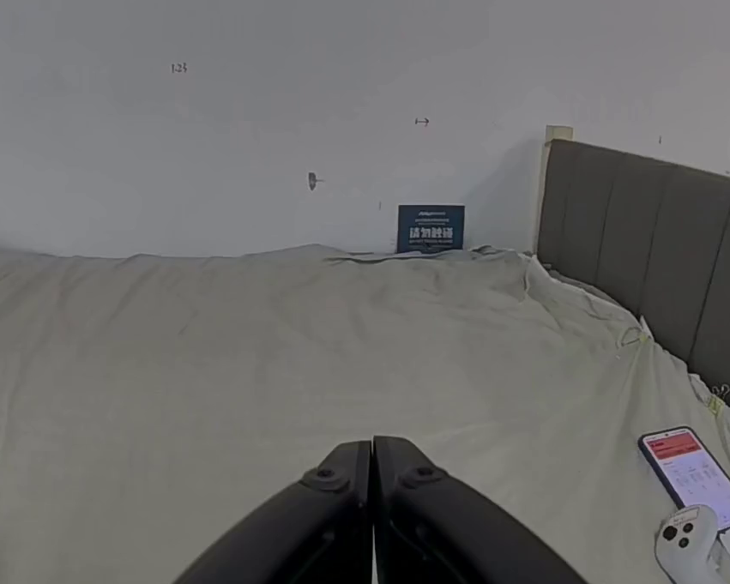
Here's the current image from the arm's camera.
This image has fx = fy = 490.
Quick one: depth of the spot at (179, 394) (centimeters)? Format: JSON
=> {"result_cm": 60.7}
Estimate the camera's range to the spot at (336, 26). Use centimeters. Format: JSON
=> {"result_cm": 104.7}
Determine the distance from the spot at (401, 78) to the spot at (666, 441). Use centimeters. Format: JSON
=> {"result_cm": 97.1}
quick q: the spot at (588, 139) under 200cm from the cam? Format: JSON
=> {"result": true}
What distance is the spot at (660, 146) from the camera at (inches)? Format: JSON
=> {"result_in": 48.2}
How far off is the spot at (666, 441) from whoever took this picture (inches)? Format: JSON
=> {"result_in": 19.6}
